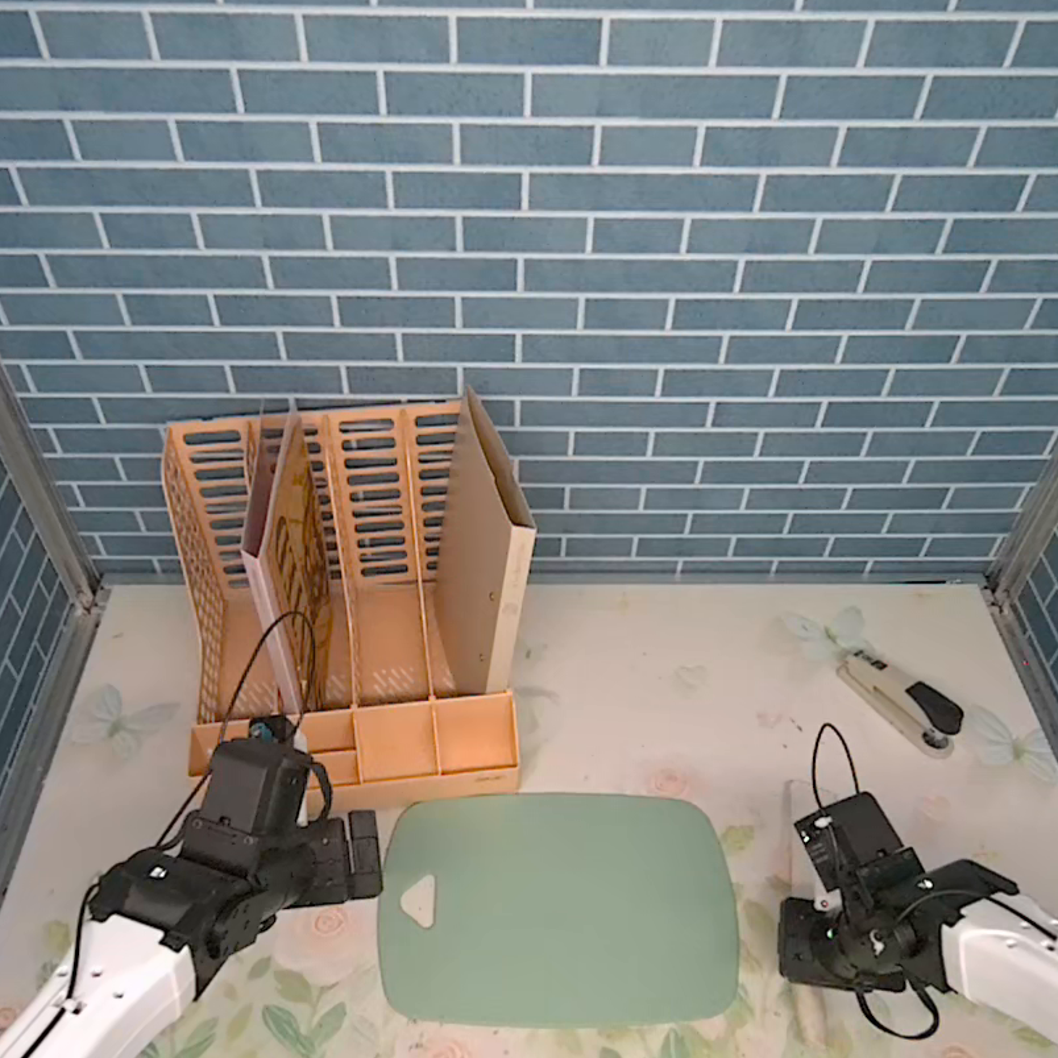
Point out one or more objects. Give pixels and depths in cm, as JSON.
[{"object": "white black stapler", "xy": [915, 710], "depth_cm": 107.4}, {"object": "brown book in organizer", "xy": [283, 535], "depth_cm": 90.1}, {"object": "peach desk file organizer", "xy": [360, 585], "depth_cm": 120.6}]
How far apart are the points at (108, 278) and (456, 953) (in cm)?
74.5
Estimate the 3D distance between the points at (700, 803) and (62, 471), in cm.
82.6
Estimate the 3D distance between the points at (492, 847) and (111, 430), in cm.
63.1
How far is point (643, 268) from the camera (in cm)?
95.2
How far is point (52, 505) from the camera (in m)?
1.147
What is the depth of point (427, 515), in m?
1.128
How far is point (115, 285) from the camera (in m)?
0.967
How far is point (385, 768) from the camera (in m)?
1.009
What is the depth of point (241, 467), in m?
0.959
